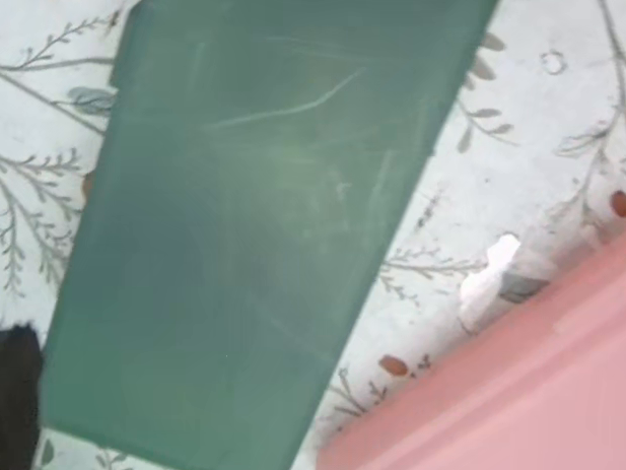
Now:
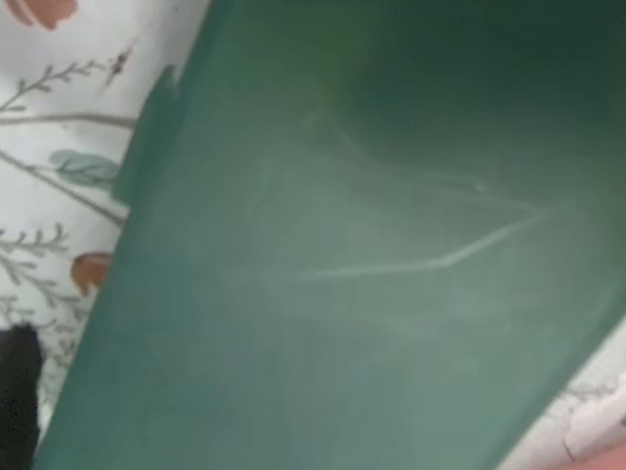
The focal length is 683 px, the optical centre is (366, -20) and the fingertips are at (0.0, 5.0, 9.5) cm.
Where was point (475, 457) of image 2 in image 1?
[358, 265]
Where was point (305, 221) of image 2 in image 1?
[225, 83]
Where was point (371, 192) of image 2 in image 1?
[263, 54]
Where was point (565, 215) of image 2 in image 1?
[383, 65]
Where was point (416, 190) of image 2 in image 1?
[289, 51]
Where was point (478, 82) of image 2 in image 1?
out of view
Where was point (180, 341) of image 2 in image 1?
[152, 182]
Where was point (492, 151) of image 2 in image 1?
[334, 24]
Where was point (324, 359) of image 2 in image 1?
[244, 184]
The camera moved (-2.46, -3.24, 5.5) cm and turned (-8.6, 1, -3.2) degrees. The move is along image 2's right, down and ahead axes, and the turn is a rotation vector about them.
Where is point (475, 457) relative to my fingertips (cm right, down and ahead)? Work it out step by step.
Match in image 1: (358, 265)
Lens distortion: small
With the camera's turn undone = (358, 265) rotated by (8.6, -1, 3.2) degrees = (334, 150)
Shift in y = 150 − 457 = -307 px
Pixels from centre = 150 − (-20) = 170 px
Depth = (focal length × move down − pixels from centre × move ahead) / shift = (683 × (-3.24) − 170 × 5.5) / (-307) = (-2212.92 − 935) / (-307) = -3147.92 / (-307) = 10.3 cm
Right of the camera ≈ 1.7 cm
Down from the camera ≈ 6.8 cm
From the fingertips = (right, down, depth) − fingertips = (1.7, 6.8, 10.3) − (0.0, 5.0, 9.5) = (1.7, 1.8, 0.8) cm
If I closed now, would that point be between the fingertips? maybe
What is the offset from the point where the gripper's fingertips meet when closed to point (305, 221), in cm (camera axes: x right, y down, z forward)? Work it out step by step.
Match in image 1: (225, 83)
Lens distortion: small
With the camera's turn undone = (225, 83) rotated by (8.6, -1, 3.2) degrees = (211, -28)
Shift in y = -28 − 221 = -249 px
Pixels from centre = -28 − (-20) = -8 px
Depth = (focal length × move down − pixels from centre × move ahead) / shift = (683 × (-3.24) − (-8) × 5.5) / (-249) = (-2212.92 − (-44)) / (-249) = -2168.92 / (-249) = 8.7 cm
Right of the camera ≈ -0.8 cm
Down from the camera ≈ 2.9 cm
From the fingertips = (right, down, depth) − fingertips = (-0.8, 2.9, 8.7) − (0.0, 5.0, 9.5) = (-0.8, -2.1, -0.8) cm
If I closed now, would that point be between the fingertips? no
